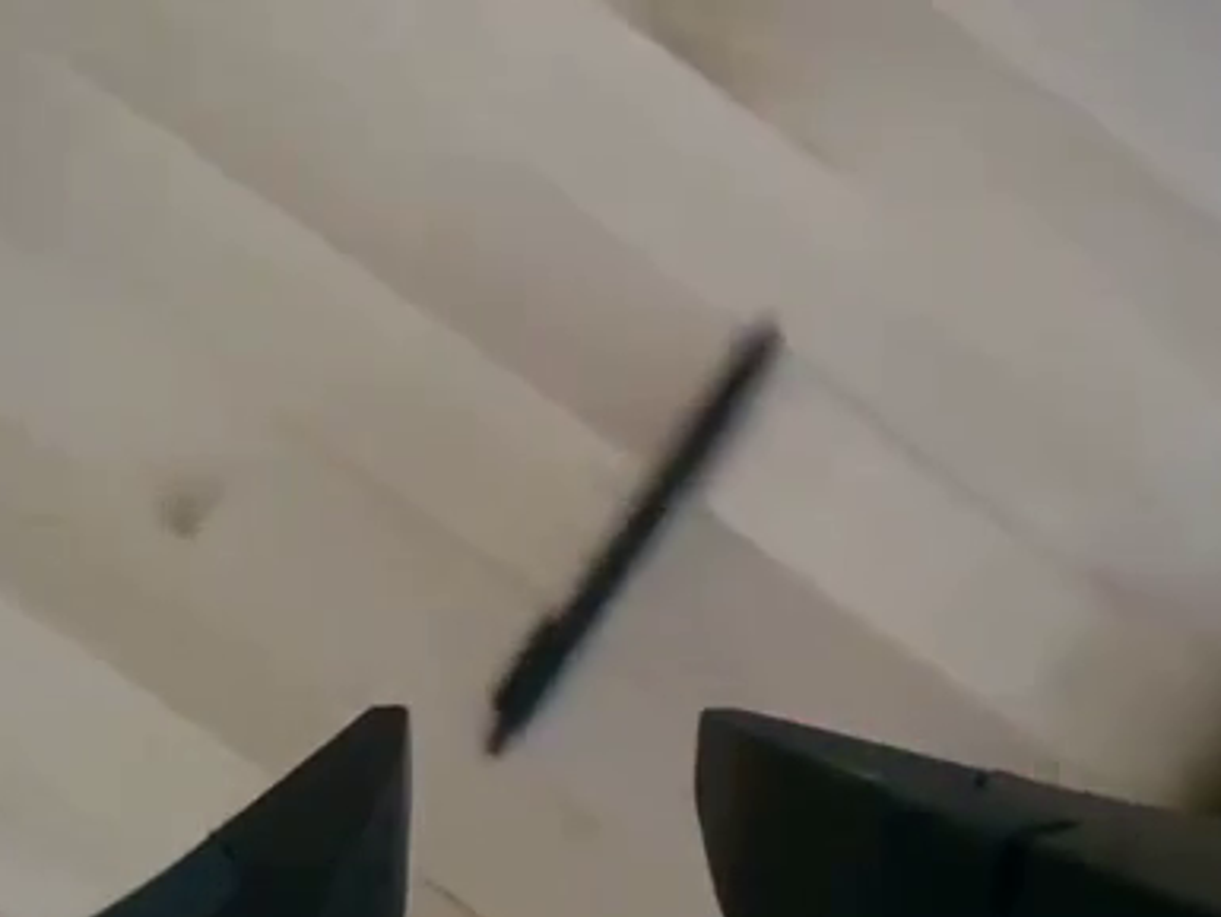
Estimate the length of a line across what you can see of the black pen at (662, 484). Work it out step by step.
Physical size ≈ 14.5 cm
Endpoints: (489, 739), (771, 325)
Apparent size = √((771 − 489)² + (739 − 325)²) = 501 px
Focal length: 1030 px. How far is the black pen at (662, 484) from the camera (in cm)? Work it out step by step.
Depth = focal length × physical size ÷ apparent size = 1030 × 14.5 ÷ 501 = 29.8 cm
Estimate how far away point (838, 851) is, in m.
0.08
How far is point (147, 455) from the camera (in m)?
0.31
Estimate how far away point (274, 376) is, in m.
0.30
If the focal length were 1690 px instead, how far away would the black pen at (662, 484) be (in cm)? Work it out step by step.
Depth = focal length × physical size ÷ apparent size = 1690 × 14.5 ÷ 501 = 48.9 cm
